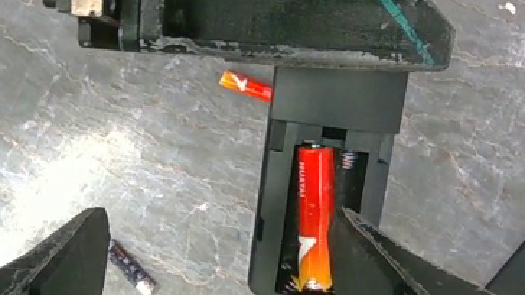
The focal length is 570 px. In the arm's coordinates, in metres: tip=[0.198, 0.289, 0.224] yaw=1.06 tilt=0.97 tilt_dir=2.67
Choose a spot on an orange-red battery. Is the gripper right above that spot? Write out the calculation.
Orange-red battery: pixel (315, 161)
Spot straight below the gripper: (237, 208)
Error right in the picture: about 0.028 m
Error up in the picture: about 0.016 m
Picture right, in the arm's axes = (cos(yaw), sin(yaw)) = (cos(1.06), sin(1.06)) = (0.489, 0.872)
Picture up, in the arm's axes = (-sin(yaw), cos(yaw)) = (-0.872, 0.489)
Move = error right * picture right + error up * picture up = 0.028 * (0.489, 0.872) + 0.016 * (-0.872, 0.489) = (0.000, 0.032) m
New position = tip + move = (0.198, 0.289) + (0.000, 0.032) = (0.198, 0.321) m
Distance to move = sqrt(0.000^2 + 0.032^2) = 0.032 m
Lined up (within 0.02 m)? 0.032 >= 0.02, so no
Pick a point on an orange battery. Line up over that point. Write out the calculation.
Orange battery: pixel (234, 81)
Spot straight below the gripper: (237, 208)
Error right in the picture: about -0.001 m
Error up in the picture: about 0.078 m
Picture right, in the arm's axes = (cos(yaw), sin(yaw)) = (cos(1.06), sin(1.06)) = (0.489, 0.872)
Picture up, in the arm's axes = (-sin(yaw), cos(yaw)) = (-0.872, 0.489)
Move = error right * picture right + error up * picture up = -0.001 * (0.489, 0.872) + 0.078 * (-0.872, 0.489) = (-0.069, 0.037) m
New position = tip + move = (0.198, 0.289) + (-0.069, 0.037) = (0.129, 0.326) m
Distance to move = sqrt((-0.069)^2 + 0.037^2) = 0.078 m
Lined up before the move (within 0.02 m)? 0.078 >= 0.02, so no
